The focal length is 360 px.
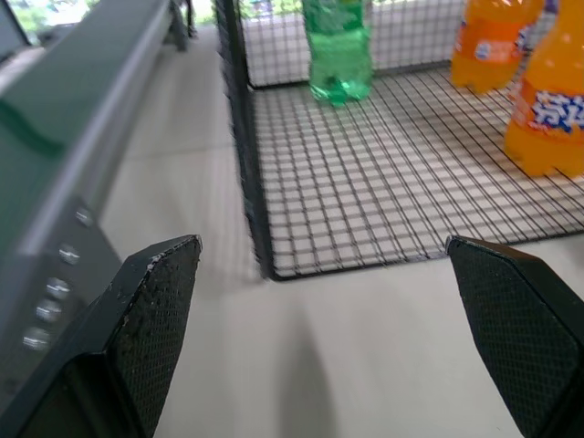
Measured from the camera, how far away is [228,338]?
17.8 cm

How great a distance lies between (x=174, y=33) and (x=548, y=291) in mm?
550

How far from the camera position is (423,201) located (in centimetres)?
24.3

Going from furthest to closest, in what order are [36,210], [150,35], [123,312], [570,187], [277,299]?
1. [150,35]
2. [570,187]
3. [277,299]
4. [36,210]
5. [123,312]

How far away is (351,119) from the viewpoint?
328 mm

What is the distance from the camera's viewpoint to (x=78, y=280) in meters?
0.155

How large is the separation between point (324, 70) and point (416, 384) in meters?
0.267

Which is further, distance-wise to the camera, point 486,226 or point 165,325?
point 486,226

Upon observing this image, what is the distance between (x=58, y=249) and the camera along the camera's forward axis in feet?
0.474

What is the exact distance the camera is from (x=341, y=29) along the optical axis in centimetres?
29.4

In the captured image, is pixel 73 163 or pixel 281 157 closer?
pixel 73 163

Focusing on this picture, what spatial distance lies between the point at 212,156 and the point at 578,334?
0.909 ft

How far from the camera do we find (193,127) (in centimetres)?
33.9

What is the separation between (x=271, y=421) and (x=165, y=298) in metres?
0.100

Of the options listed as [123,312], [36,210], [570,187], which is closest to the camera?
[123,312]

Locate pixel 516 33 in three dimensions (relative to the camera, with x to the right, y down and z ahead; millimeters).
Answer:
(187, -157, 297)

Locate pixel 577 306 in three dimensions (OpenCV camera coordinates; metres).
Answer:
(0.050, 0.015, 0.062)

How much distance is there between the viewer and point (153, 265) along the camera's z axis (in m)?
0.074

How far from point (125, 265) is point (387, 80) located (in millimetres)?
368

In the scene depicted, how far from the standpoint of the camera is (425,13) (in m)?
0.362

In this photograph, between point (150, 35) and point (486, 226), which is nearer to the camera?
point (486, 226)

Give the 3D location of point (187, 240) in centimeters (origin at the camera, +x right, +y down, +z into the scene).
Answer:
(-2.8, 0.5, 9.7)

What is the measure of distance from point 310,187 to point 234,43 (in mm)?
142
